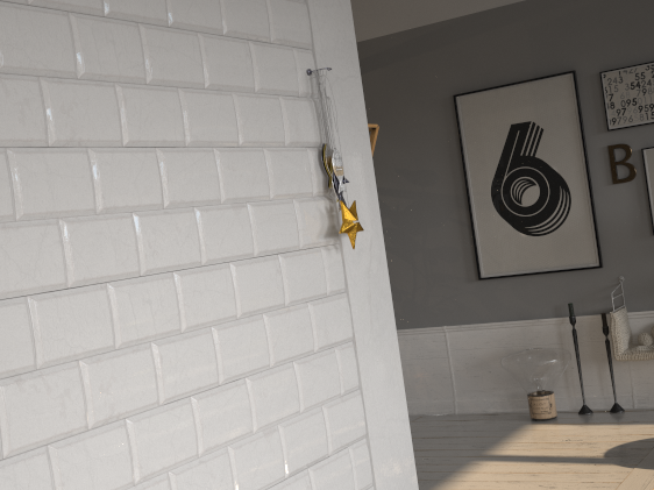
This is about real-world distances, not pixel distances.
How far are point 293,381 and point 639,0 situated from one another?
479 centimetres

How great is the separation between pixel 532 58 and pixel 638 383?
213 centimetres

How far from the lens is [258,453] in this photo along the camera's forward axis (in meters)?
2.12

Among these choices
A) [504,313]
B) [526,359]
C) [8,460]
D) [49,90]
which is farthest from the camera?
[504,313]

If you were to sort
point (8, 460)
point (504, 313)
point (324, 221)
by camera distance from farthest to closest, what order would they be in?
point (504, 313), point (324, 221), point (8, 460)

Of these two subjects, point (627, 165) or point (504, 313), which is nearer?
point (627, 165)

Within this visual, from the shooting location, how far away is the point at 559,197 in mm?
6588

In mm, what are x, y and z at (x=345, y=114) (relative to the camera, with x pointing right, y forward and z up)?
(45, 2629, 332)

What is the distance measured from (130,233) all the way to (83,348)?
0.80 ft

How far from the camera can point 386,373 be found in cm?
267

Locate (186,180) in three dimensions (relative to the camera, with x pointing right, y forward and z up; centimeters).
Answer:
(-28, 201, 13)

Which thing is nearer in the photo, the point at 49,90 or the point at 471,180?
the point at 49,90

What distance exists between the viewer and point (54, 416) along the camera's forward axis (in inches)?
64.4

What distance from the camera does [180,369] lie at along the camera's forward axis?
6.34ft

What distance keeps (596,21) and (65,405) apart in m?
5.43

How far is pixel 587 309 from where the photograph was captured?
21.6ft

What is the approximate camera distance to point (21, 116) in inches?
64.9

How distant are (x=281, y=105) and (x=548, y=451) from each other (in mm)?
3825

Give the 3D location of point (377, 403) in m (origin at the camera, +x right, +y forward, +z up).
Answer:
(0.13, 2.60, -0.40)

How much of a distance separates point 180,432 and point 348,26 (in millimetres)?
1260

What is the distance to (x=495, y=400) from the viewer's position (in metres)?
6.92

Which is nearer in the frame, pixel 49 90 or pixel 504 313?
pixel 49 90

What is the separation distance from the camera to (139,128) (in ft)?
6.25
